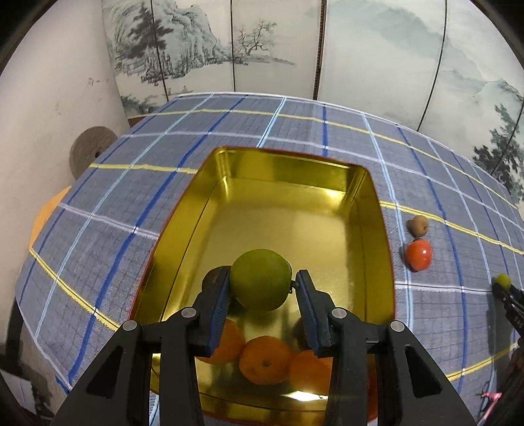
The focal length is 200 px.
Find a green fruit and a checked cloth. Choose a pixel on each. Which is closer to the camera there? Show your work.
Green fruit: at (260, 284), depth: about 9.9 cm
Checked cloth: at (131, 203), depth: about 22.9 cm
Compare the depths: 9.9 < 22.9
Closer to the camera: green fruit
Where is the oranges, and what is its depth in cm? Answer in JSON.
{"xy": [265, 360], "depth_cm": 10.7}
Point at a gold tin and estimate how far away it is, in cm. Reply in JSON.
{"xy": [285, 183], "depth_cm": 24.1}
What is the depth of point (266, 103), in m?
0.424
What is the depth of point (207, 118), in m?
0.371
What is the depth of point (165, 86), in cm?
97.0
